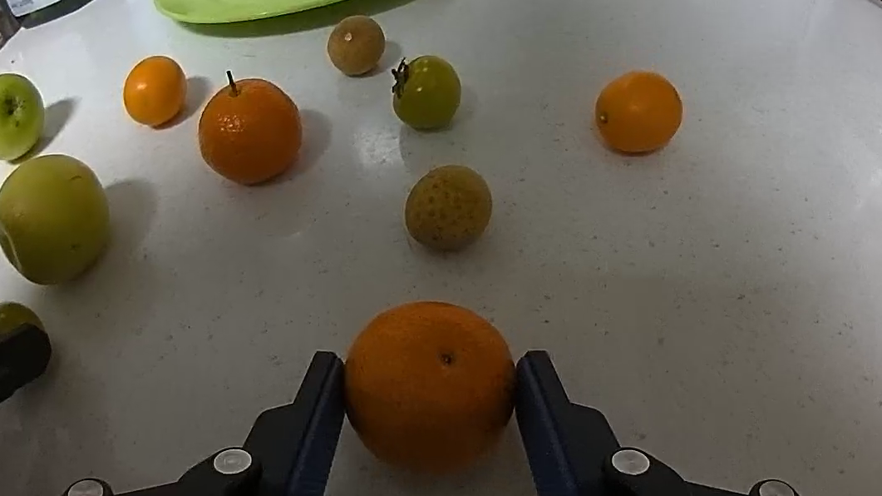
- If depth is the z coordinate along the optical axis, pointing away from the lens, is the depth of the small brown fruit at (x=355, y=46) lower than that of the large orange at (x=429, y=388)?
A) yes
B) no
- B
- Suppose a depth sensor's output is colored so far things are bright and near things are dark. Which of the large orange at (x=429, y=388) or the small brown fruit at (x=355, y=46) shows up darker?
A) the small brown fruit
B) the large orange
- B
